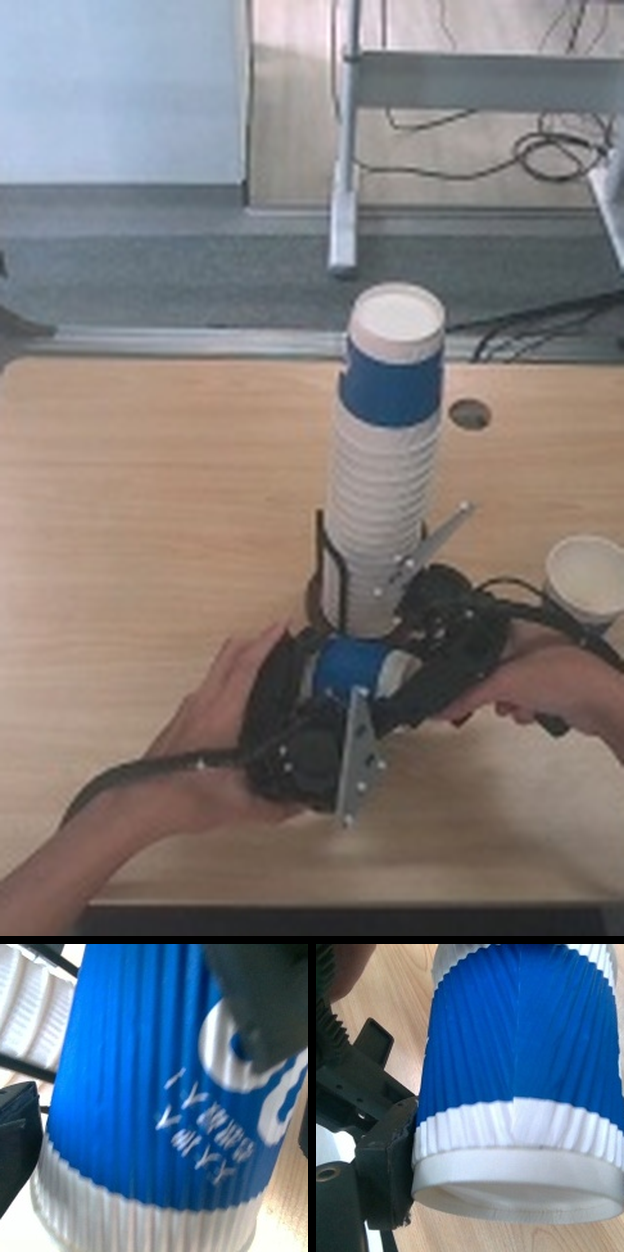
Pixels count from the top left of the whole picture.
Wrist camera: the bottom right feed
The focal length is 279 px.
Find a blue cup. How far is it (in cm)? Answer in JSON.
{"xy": [519, 1041], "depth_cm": 6.4}
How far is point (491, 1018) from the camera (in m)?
0.067
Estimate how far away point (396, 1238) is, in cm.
19.9
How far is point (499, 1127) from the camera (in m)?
0.059
